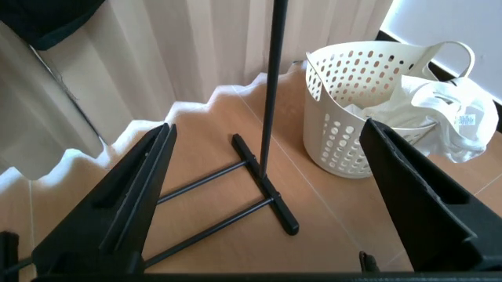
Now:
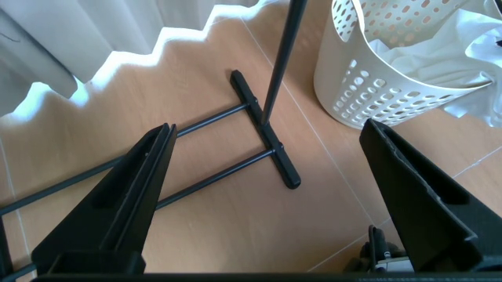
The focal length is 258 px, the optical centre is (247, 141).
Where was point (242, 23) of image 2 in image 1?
[240, 99]
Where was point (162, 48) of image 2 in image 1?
[173, 118]
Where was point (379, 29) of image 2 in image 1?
[352, 96]
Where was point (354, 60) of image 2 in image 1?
[327, 114]
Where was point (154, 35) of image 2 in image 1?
[167, 107]
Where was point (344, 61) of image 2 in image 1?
[321, 116]
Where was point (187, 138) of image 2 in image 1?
[195, 192]
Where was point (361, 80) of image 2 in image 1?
[336, 129]
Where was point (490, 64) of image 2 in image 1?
[431, 110]
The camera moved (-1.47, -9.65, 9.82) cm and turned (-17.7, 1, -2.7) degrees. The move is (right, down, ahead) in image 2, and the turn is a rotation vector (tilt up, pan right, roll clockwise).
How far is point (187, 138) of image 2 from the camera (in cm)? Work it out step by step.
In image 1: (195, 192)
Lens distortion: small
With the camera's turn undone = (195, 192) rotated by (17.7, -1, 2.7) degrees = (190, 109)
Parallax in y = 109 - 138 = -29 px
Pixels from centre = 109 - 141 = -32 px
Depth = (focal length * move down - pixels from centre * move ahead) / parallax = (258 * (-9.65) - (-32) * 9.82) / (-29) = (-2489.7 - (-314.24)) / (-29) = -2175.46 / (-29) = 75.0 cm
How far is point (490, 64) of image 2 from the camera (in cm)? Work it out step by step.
In image 1: (431, 110)
Lens distortion: small
With the camera's turn undone = (431, 110) rotated by (17.7, -1, 2.7) degrees = (443, 34)
Parallax in x = 443 - 490 = -47 px
Pixels from centre = 443 - 247 = 196 px
Depth = (focal length * move right - pixels from centre * move ahead) / parallax = (258 * (-1.47) - 196 * 9.82) / (-47) = (-379.26 - 1924.72) / (-47) = -2303.98 / (-47) = 49.0 cm
